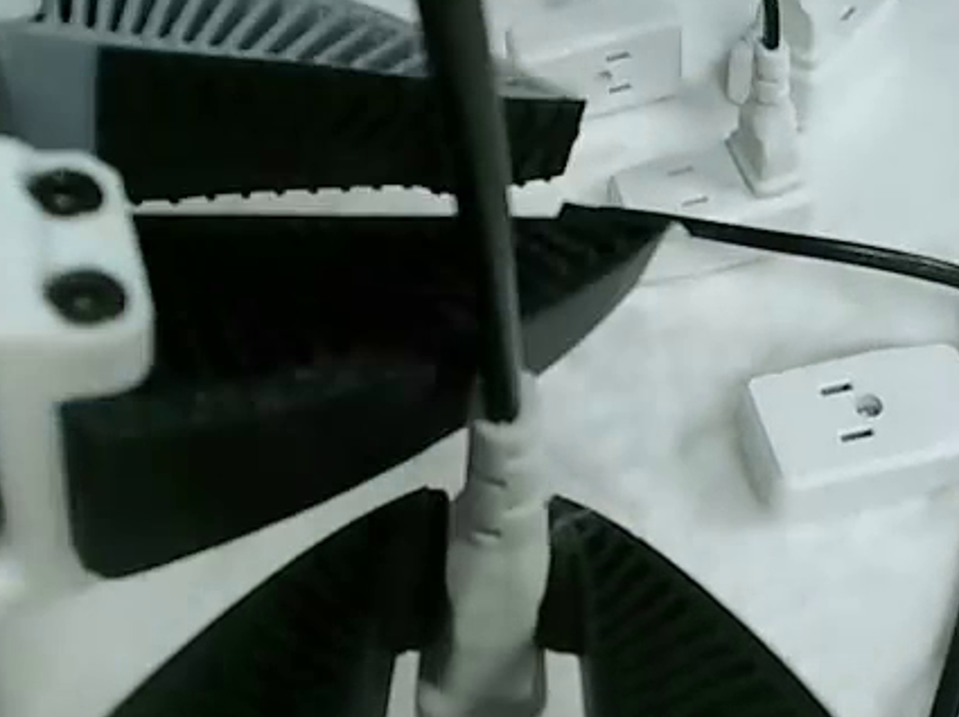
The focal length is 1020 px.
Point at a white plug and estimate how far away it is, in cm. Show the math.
Pixel: (881, 427)
Endpoints: (864, 355), (896, 498)
Size in pixels = sqrt((896 - 864)^2 + (498 - 355)^2) = 147 px
Actual size ≈ 3.1 cm
Depth = focal length * actual size / size in pixels = 1020 * 3.1 / 147 = 21.5 cm
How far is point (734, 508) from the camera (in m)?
0.23
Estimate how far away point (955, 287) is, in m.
0.24
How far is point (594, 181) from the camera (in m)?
0.29
